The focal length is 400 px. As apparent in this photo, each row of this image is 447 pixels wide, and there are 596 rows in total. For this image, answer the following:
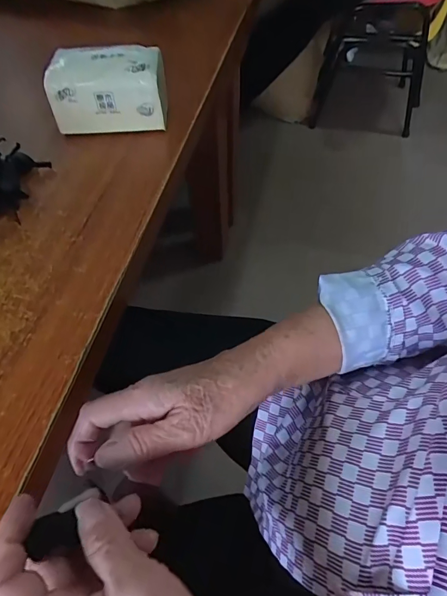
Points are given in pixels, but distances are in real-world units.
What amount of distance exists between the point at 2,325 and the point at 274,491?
270 millimetres

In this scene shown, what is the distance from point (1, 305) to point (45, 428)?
0.428 ft

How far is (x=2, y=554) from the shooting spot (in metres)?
0.196

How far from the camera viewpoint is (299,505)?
0.277m

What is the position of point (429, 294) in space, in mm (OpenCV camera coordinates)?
(152, -3, 295)

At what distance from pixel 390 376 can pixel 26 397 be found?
0.285 m

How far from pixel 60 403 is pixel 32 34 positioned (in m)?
0.690

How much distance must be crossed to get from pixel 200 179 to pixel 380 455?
0.901 meters

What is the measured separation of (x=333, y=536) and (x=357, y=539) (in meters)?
0.016

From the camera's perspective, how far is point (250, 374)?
26.1 cm

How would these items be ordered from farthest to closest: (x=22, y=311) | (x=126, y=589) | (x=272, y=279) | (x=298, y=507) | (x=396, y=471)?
(x=272, y=279) → (x=22, y=311) → (x=298, y=507) → (x=396, y=471) → (x=126, y=589)

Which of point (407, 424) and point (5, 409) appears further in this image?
point (5, 409)

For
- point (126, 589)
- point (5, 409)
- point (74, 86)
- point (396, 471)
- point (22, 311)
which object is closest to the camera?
point (126, 589)

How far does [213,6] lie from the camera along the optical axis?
28.72 inches

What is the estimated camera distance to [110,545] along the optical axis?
19.8 centimetres

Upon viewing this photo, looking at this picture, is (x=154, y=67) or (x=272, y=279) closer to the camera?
(x=154, y=67)

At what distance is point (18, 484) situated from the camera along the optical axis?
0.898 feet

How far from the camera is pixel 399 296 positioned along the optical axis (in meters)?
0.292

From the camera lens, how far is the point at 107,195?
453mm

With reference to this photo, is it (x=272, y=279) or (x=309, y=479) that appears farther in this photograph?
(x=272, y=279)

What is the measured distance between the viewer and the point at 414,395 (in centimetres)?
26.5

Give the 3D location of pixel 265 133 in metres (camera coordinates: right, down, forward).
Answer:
(0.156, -0.618, 1.501)

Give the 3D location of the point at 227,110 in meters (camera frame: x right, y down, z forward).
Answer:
(0.008, -0.426, 0.908)
